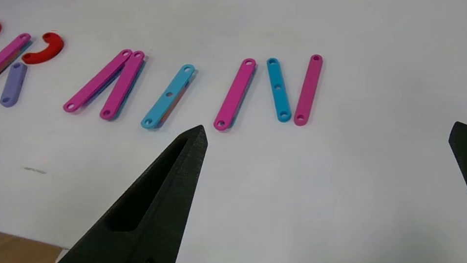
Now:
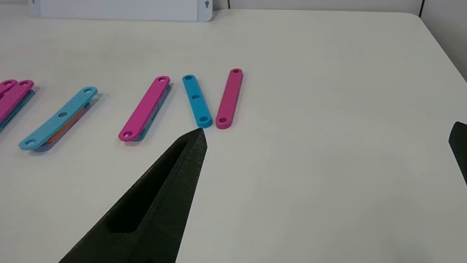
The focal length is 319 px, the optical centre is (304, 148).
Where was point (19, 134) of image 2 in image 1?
[138, 109]
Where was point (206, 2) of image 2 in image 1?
out of view
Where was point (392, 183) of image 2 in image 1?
[443, 212]
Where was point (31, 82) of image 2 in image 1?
[142, 54]
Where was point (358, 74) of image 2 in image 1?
[438, 72]
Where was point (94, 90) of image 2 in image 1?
[192, 68]
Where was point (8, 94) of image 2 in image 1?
[127, 65]
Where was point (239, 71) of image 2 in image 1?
[319, 58]
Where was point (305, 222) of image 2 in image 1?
[359, 237]
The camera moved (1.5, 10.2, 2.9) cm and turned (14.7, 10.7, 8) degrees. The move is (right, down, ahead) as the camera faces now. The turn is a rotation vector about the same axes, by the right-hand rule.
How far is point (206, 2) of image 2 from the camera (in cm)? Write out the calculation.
Match in image 1: out of view, so can't triangulate
Depth by eye ≈ 59.5 cm
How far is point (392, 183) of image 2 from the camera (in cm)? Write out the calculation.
Match in image 1: (443, 212)
Lens distortion: small
Without the rotation = (443, 212) rotated by (-14.7, -10.7, -8) degrees = (398, 279)
Shift in y = 279 - 183 = 96 px
Pixels from centre = 279 - 148 = 131 px
Depth = (focal length · move down - pixels from centre · move ahead) / shift = (319 · 10.2 - 131 · 2.9) / 96 = (3253.8 - 379.9) / 96 = 2873.9 / 96 = 29.9 cm
